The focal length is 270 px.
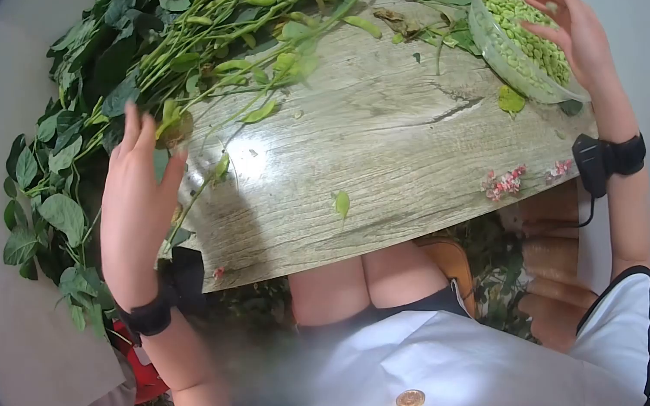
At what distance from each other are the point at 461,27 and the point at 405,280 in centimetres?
41.9

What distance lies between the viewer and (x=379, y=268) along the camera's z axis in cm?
44.3

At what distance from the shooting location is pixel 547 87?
0.805ft

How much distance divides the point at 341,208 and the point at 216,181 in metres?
0.150

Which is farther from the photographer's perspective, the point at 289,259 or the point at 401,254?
the point at 401,254

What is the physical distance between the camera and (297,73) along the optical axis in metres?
0.295

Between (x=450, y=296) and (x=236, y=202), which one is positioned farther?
(x=450, y=296)

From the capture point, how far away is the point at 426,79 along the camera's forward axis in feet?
0.919

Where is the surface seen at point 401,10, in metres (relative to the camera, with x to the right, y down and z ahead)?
(0.101, -0.273, 0.291)

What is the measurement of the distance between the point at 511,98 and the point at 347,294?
39.4 cm

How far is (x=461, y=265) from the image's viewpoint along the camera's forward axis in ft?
1.830

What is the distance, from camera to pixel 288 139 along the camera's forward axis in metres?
0.292

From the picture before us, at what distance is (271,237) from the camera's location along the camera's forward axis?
0.286 metres

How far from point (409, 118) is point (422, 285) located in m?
0.298

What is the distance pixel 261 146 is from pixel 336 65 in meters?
0.134

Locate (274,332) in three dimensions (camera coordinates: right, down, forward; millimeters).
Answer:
(-195, 478, 894)

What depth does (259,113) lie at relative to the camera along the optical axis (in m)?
0.292

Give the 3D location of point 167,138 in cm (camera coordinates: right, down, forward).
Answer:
(-21.9, -8.7, 31.2)

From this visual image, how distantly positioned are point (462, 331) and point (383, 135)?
0.873ft

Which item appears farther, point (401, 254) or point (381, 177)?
point (401, 254)

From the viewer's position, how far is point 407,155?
276 millimetres
